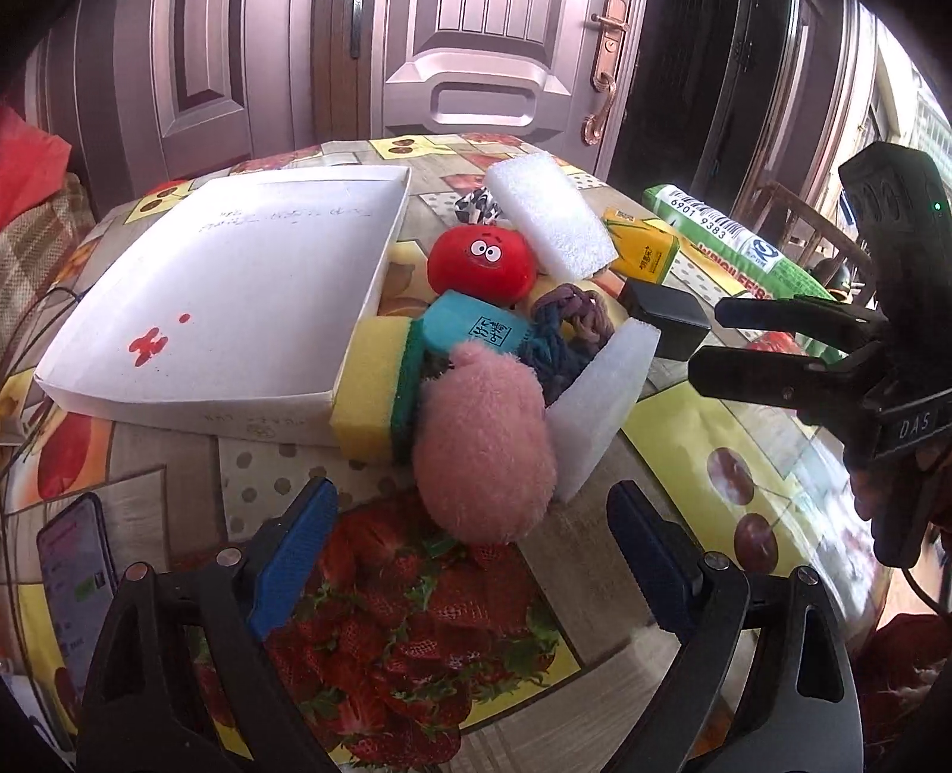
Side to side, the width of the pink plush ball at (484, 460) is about 4.9 cm.
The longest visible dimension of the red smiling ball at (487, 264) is 6.5 cm.
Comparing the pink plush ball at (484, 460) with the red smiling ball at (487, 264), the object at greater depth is the red smiling ball.
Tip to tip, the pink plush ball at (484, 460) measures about 7.5 cm.
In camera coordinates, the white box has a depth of 20.5 cm.
